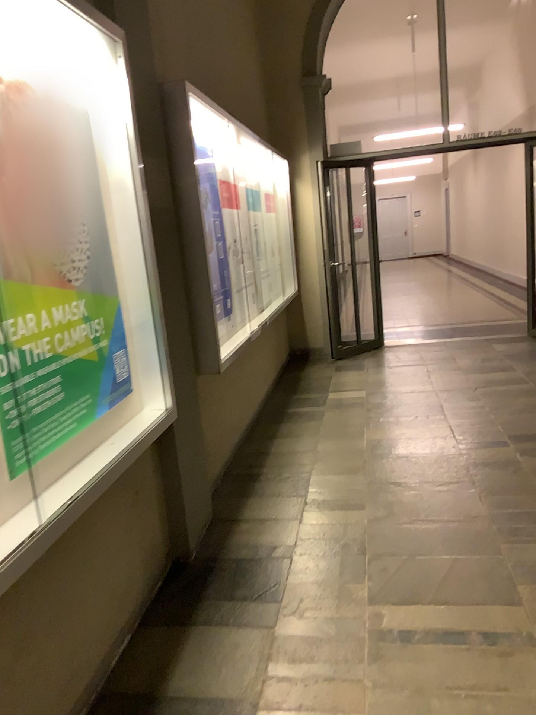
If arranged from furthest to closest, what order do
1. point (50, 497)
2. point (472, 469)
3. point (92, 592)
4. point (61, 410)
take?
point (472, 469)
point (92, 592)
point (61, 410)
point (50, 497)

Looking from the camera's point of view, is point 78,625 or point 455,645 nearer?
point 78,625

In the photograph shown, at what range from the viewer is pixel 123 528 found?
2240 mm

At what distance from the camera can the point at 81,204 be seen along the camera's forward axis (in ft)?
6.50

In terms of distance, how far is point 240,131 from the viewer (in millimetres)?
4738

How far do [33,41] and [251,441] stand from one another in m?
2.97

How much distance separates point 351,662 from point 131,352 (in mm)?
1369

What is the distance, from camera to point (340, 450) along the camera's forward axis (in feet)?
12.8

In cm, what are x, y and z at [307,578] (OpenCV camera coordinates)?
(17, 96, 250)

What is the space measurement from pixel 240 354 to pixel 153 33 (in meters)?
2.08

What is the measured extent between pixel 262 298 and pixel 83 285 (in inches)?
116

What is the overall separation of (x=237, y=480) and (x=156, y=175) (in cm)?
188

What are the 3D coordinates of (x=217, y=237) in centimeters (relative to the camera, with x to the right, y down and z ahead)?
(-32, -72, 381)

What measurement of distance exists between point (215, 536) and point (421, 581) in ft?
3.42

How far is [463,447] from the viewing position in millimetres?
3717

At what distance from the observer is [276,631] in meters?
2.18

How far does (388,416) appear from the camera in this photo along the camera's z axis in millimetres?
4438

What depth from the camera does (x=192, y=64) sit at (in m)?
3.63

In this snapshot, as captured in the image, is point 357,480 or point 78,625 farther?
point 357,480

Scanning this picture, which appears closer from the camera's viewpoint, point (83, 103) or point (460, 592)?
point (83, 103)

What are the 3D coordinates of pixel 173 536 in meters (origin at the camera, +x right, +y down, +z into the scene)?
(-0.42, 0.84, 2.66)

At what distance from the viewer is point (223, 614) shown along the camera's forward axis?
231cm

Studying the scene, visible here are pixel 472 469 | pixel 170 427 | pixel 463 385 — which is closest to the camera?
pixel 170 427
